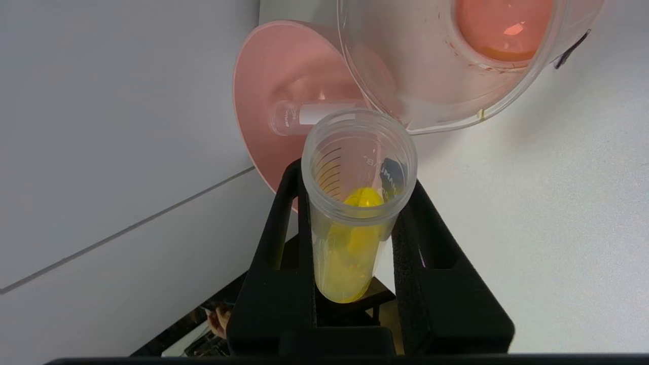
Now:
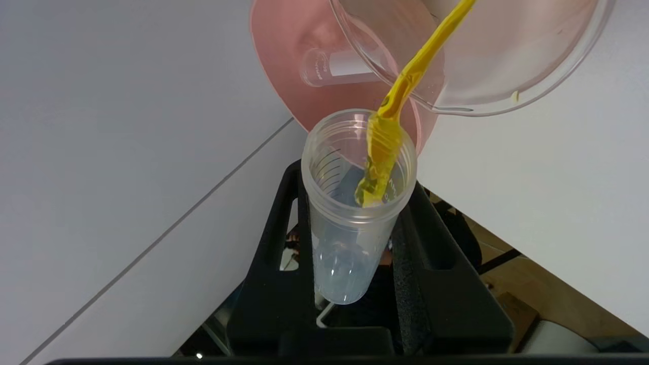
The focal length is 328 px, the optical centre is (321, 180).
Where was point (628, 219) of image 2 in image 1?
[538, 296]
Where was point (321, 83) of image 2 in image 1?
[287, 131]
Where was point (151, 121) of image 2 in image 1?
[99, 129]
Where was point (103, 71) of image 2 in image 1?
[69, 61]
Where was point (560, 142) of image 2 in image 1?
[486, 217]
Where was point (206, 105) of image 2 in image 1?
[161, 133]
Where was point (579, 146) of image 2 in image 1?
[501, 221]
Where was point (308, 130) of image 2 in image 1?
[263, 174]
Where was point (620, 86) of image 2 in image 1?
[533, 170]
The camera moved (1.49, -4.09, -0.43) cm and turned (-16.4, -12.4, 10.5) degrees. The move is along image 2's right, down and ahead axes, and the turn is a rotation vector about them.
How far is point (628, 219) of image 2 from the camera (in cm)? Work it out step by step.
Same point in image 1: (538, 296)
Lens distortion: small
With the camera's turn undone = (538, 296) rotated by (16.4, 12.4, -10.5) degrees = (657, 157)
Parallax in y = 157 - 219 = -62 px
Pixels from centre = 157 - 180 = -23 px
Depth = (focal length * move down - pixels from centre * move ahead) / parallax = (328 * (-4.09) - (-23) * (-0.43)) / (-62) = (-1341.52 - 9.89) / (-62) = -1351.41 / (-62) = 21.8 cm
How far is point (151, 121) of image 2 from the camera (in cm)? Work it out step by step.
Same point in image 1: (99, 129)
Lens distortion: small
With the camera's turn undone = (99, 129) rotated by (16.4, 12.4, -10.5) degrees = (166, 73)
Parallax in y = 73 - 121 = -48 px
Pixels from centre = 73 - 180 = -107 px
Depth = (focal length * move down - pixels from centre * move ahead) / parallax = (328 * (-4.09) - (-107) * (-0.43)) / (-48) = (-1341.52 - 46.01) / (-48) = -1387.53 / (-48) = 28.9 cm
